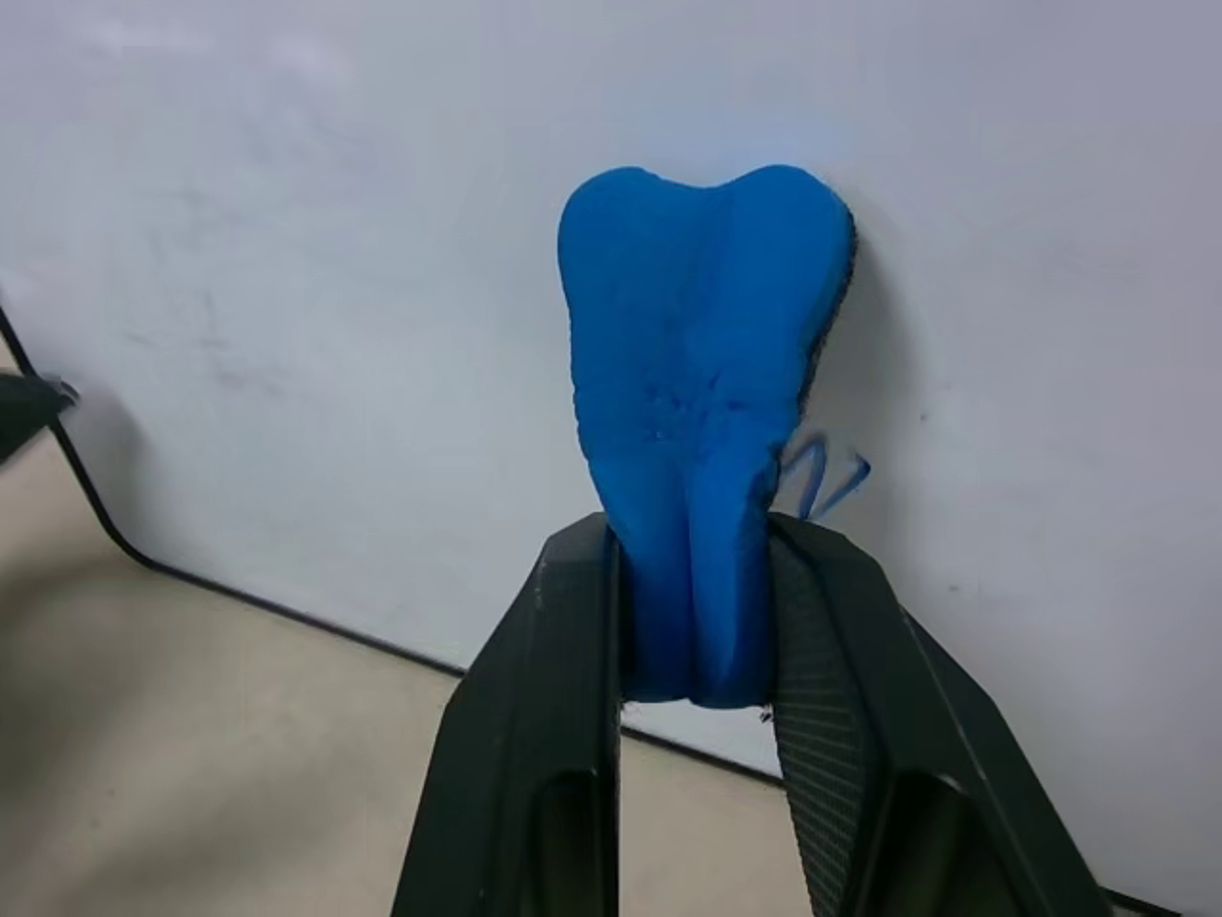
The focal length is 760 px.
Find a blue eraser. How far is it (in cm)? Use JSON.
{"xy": [701, 291], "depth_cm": 9.2}
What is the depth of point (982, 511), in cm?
11.2
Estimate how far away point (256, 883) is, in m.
0.169
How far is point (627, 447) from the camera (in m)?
0.091
